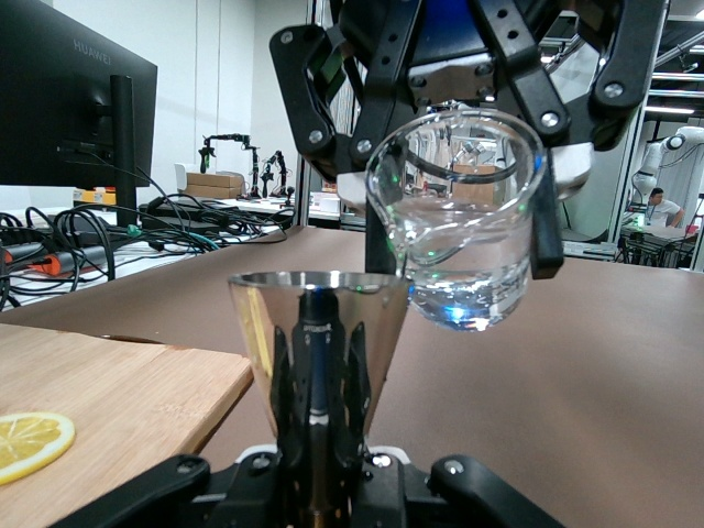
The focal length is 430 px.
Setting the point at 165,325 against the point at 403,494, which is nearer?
the point at 403,494

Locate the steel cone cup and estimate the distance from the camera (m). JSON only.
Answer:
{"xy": [319, 341], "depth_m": 0.096}

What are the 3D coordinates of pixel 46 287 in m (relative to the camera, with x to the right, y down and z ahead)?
(-0.397, 0.024, 0.542)

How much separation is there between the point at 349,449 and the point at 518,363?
375mm

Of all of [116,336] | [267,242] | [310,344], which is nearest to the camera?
[310,344]

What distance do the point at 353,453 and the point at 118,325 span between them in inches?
16.17

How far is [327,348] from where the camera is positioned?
0.10 m

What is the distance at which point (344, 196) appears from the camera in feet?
0.61

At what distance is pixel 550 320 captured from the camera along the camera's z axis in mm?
599

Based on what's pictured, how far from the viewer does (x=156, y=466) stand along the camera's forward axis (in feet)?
0.37

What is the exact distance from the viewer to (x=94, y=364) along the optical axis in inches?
12.37

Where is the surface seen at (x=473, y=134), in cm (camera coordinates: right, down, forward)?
(4.0, -4.6, 14.5)

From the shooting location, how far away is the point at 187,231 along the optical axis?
0.94 metres

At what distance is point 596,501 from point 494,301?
0.570 ft

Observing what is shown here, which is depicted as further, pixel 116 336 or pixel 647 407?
pixel 116 336

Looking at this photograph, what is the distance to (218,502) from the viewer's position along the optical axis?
0.10 metres

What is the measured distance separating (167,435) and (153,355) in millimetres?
111

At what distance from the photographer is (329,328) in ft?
0.32

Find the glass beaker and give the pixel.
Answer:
(462, 224)
